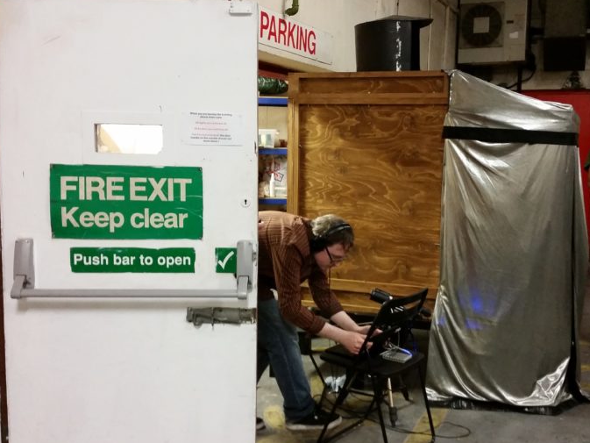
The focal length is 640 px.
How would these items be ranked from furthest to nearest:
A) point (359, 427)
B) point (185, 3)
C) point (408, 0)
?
point (408, 0)
point (359, 427)
point (185, 3)

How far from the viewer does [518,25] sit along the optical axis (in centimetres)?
773

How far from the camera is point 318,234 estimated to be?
9.14 ft

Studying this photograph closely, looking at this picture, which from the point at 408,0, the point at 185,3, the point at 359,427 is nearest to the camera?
the point at 185,3

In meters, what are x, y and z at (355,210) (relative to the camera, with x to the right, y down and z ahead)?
(0.34, -0.06, 3.60)

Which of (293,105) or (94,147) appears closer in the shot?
(94,147)

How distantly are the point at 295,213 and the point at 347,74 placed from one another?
0.83 meters

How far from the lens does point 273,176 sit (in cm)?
407

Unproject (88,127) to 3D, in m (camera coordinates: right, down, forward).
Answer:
(-0.62, -0.28, 1.98)

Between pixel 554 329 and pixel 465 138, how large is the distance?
1119 millimetres

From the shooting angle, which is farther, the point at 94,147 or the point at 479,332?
the point at 479,332

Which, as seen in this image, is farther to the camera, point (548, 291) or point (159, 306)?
point (548, 291)

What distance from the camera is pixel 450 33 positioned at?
7940 mm

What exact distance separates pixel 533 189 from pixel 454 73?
73 centimetres

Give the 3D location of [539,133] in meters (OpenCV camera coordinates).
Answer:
(1.26, -0.45, 3.25)

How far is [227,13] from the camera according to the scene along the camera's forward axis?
6.39 ft

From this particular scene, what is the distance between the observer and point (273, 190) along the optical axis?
4.08m

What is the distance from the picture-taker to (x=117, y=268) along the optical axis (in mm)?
2024

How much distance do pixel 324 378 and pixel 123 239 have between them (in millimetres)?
2151

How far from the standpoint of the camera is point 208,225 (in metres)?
2.02

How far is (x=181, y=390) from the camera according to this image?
2.08 m

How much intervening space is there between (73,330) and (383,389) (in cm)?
190

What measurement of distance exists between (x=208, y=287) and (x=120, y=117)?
22.8 inches
